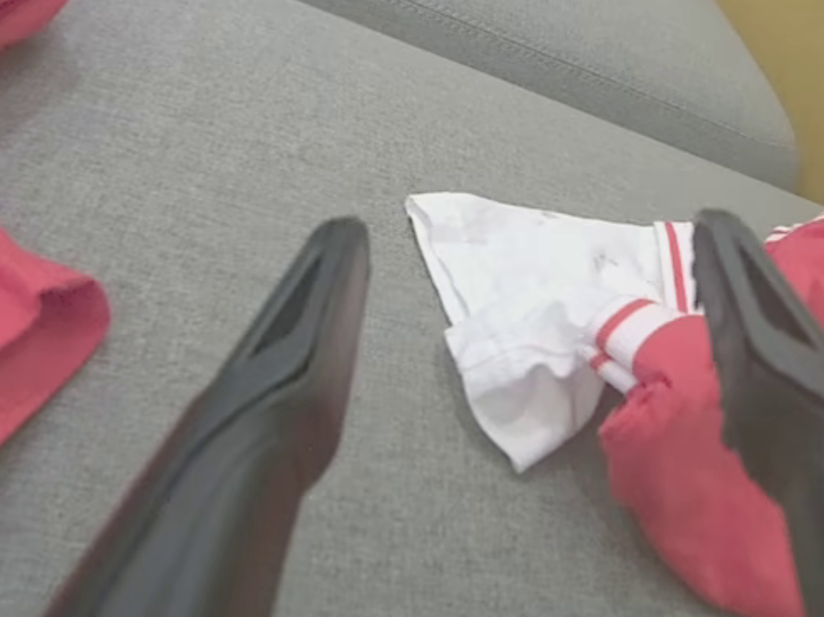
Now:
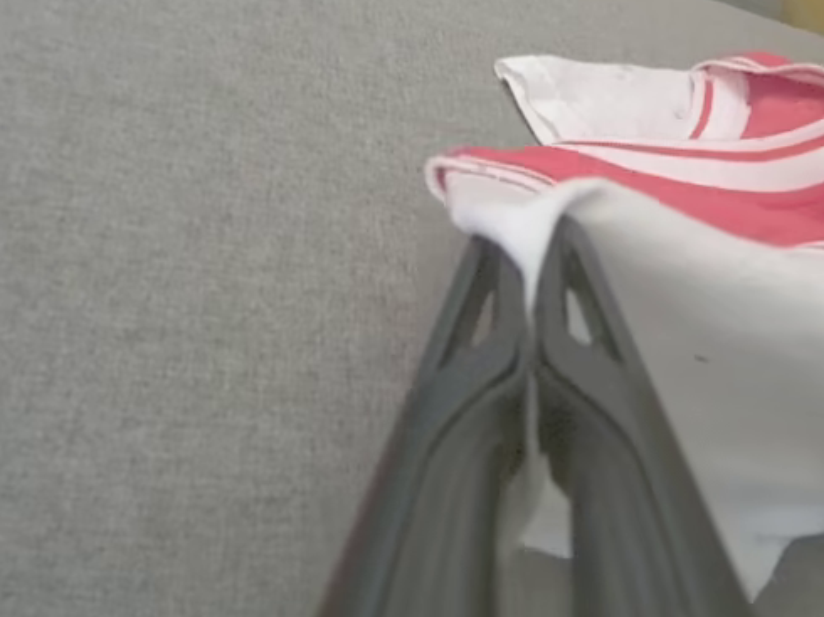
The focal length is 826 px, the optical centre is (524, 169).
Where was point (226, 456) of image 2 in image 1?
out of view
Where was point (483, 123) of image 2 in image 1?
hidden
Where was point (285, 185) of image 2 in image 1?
[403, 369]
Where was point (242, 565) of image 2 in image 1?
out of view
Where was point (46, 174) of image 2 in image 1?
[199, 352]
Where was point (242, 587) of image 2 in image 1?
out of view
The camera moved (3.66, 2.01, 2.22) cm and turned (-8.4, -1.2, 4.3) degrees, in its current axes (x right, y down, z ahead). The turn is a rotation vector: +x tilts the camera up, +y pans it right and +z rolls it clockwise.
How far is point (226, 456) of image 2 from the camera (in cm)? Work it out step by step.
In image 1: out of view, so can't triangulate
Depth ≈ 16.3 cm
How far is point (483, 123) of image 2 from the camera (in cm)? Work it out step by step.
In image 1: hidden, so can't triangulate
Depth ≈ 26.9 cm
